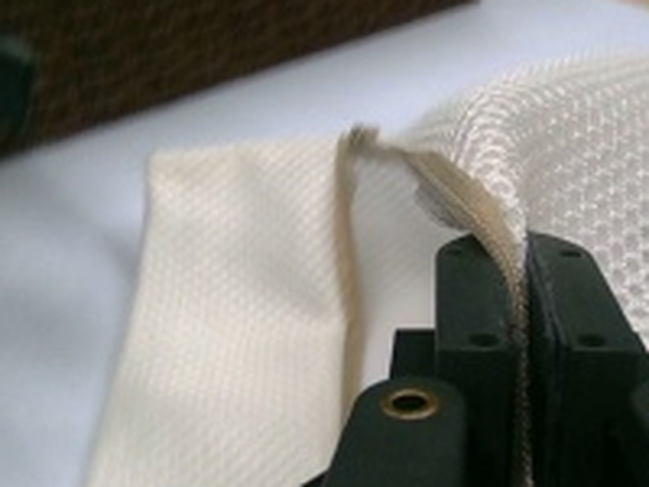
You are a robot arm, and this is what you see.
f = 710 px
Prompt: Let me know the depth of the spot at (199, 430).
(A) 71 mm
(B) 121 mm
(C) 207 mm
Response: C

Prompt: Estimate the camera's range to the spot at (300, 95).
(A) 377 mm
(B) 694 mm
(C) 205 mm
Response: A

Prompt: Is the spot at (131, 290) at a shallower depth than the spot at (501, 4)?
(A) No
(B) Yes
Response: B

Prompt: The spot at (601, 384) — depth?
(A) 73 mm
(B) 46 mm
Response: A

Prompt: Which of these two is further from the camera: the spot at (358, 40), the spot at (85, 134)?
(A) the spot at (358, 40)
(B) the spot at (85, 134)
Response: A

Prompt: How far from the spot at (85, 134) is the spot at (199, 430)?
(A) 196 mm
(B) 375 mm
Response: A

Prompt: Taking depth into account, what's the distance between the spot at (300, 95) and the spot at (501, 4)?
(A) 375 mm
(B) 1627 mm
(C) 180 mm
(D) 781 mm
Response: C

